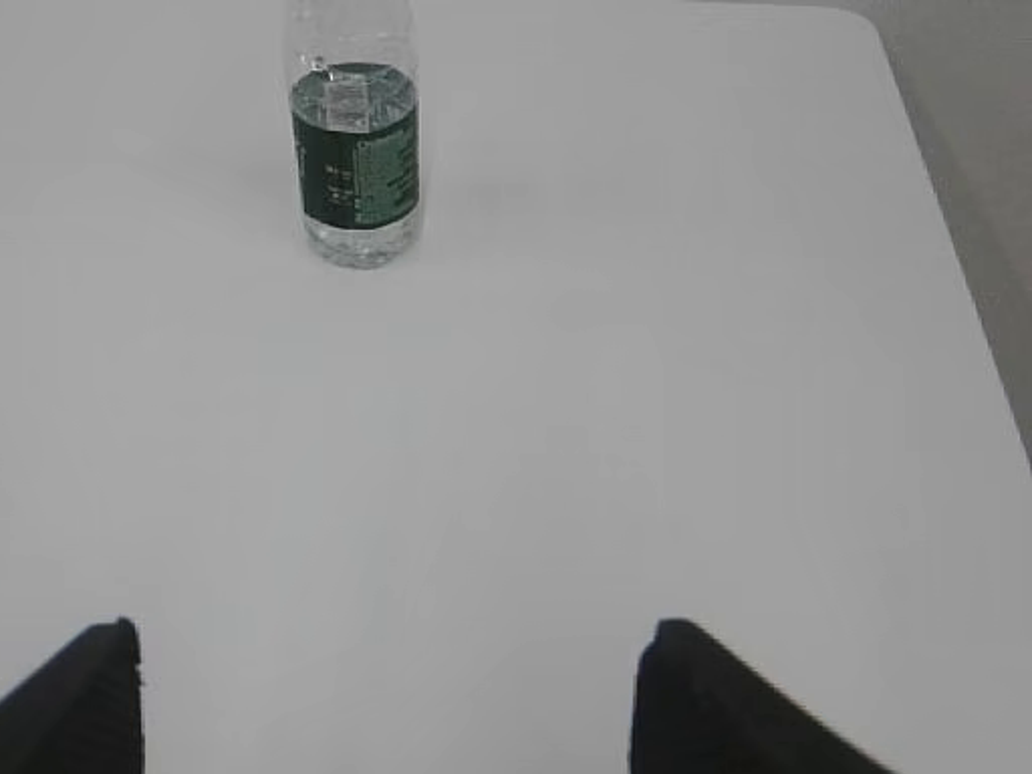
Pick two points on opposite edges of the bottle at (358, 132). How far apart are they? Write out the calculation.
Physical span ≈ 6.0 cm
Opposite edges: (293, 137), (419, 129)
Apparent span = √((419 - 293)² + (137 - 129)²) = 126 px
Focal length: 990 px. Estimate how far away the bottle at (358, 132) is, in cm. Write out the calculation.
Depth = focal length · physical span / apparent span = 990 · 6.0 / 126 = 47.1 cm
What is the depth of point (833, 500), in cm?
40.9
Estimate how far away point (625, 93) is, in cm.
59.4
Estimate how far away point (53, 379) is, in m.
0.46
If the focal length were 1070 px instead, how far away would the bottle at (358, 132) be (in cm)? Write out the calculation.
Depth = focal length · physical span / apparent span = 1070 · 6.0 / 126 = 51.0 cm
